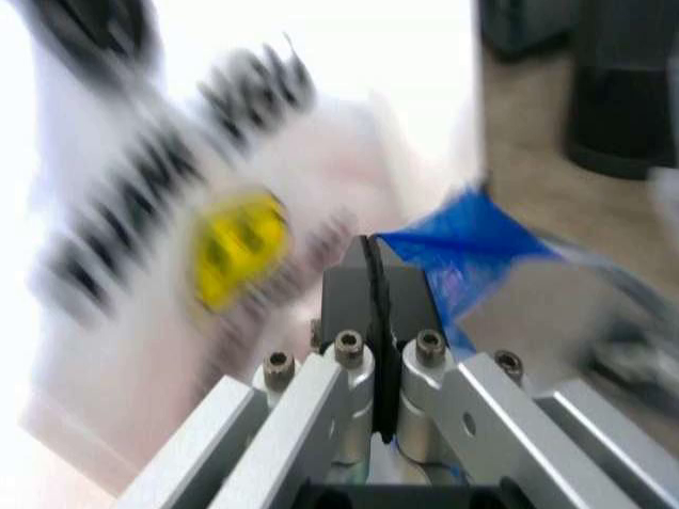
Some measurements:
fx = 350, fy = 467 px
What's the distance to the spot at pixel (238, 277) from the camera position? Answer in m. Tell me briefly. 0.348m, roughly.
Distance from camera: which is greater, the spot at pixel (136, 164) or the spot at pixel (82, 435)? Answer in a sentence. My answer is the spot at pixel (136, 164).
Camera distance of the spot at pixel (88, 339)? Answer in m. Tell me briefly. About 0.227m.
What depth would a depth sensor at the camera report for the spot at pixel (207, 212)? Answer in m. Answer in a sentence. It's 0.310m away.
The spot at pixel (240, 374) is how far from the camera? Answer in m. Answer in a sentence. It's 0.361m away.
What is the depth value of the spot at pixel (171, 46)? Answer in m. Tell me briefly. Estimated at 0.249m.
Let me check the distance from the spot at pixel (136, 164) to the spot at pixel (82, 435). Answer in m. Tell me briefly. About 0.146m.
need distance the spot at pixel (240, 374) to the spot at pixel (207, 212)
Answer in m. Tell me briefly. Somewhere around 0.133m.
